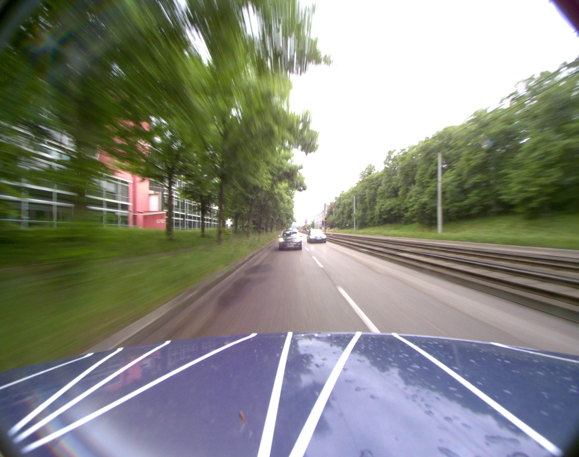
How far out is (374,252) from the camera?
12.9 m

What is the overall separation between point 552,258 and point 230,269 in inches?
639

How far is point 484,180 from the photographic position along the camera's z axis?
22.7m

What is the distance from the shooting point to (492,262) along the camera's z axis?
8780 mm

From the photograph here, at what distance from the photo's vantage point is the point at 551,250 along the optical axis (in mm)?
14081

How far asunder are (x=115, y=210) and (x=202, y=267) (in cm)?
3460

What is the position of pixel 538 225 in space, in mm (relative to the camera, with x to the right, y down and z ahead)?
(21667, -460, 17798)

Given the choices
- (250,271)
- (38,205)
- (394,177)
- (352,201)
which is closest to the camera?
(250,271)

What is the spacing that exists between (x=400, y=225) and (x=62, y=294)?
152 feet

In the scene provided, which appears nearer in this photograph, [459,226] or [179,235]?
[179,235]

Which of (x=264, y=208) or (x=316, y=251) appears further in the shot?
(x=264, y=208)

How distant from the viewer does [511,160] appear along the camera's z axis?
73.7 feet

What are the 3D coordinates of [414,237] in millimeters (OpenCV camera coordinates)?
(18219, 1045, 29950)

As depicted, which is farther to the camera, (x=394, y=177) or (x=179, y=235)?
(x=394, y=177)

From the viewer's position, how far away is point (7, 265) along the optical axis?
8.03 meters

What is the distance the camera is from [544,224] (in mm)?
17364

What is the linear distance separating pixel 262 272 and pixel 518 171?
25.2m

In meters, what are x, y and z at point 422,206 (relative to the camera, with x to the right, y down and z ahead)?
(19.76, -3.65, 30.45)

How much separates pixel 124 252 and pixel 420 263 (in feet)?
50.3

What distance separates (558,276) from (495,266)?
1.84 m

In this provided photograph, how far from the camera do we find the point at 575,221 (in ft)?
52.3

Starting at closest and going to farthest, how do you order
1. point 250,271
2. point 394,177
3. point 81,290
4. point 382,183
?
point 81,290 < point 250,271 < point 394,177 < point 382,183

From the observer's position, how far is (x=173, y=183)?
1748 centimetres
